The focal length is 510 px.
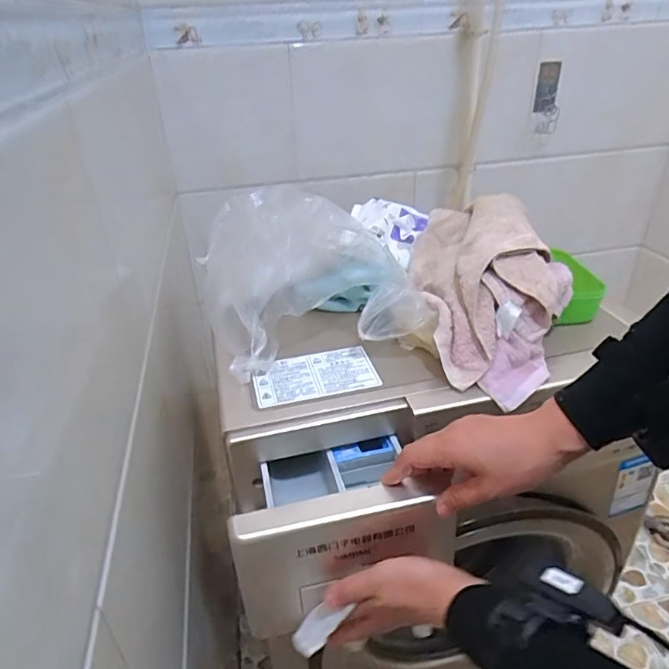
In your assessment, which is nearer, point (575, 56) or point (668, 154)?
point (575, 56)

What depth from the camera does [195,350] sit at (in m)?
1.427

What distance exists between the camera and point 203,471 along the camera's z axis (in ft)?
5.347

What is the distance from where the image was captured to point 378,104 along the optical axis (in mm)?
1279

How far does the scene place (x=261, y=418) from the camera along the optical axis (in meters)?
0.571

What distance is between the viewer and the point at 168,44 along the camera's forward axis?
1060mm

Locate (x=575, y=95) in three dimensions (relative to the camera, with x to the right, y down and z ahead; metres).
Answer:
(0.604, -0.598, 1.287)

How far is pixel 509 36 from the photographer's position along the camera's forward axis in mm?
1131

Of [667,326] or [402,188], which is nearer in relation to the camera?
[667,326]

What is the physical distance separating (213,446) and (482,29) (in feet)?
4.404

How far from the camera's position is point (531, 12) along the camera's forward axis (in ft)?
3.739

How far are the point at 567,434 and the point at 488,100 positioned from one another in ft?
3.316

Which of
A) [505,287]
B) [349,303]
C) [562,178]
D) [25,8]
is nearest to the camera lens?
[25,8]

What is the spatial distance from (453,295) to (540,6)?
2.983 feet

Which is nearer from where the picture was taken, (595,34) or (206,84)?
(206,84)

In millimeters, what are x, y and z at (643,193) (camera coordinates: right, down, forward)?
(890, -405, 1479)

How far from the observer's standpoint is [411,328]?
63.5 centimetres

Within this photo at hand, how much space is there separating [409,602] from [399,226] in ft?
1.664

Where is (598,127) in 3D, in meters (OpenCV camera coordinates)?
(0.691, -0.541, 1.347)

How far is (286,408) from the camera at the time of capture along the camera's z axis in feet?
1.920

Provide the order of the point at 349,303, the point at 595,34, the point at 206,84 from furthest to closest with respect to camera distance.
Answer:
the point at 595,34 > the point at 206,84 > the point at 349,303

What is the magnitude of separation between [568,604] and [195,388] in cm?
125.4

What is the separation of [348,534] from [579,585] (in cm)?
19.0
